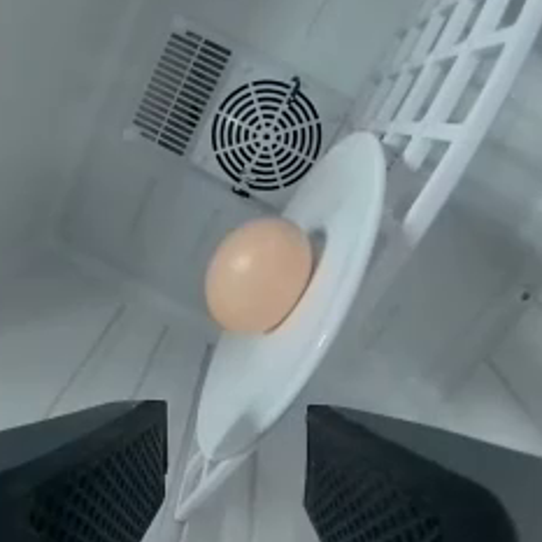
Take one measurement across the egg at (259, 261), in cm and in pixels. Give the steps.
Physical span ≈ 4.4 cm
Endpoints: (259, 219), (259, 331)
Apparent span = 331 - 219 = 112 px
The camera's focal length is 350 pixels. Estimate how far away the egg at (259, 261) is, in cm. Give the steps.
Distance = focal length * physical span / apparent span = 350 * 4.4 / 112 = 13.8 cm
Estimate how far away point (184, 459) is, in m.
0.19
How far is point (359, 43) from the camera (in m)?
0.22
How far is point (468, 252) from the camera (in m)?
0.27
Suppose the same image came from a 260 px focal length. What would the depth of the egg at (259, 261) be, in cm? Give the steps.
Distance = focal length * physical span / apparent span = 260 * 4.4 / 112 = 10.2 cm
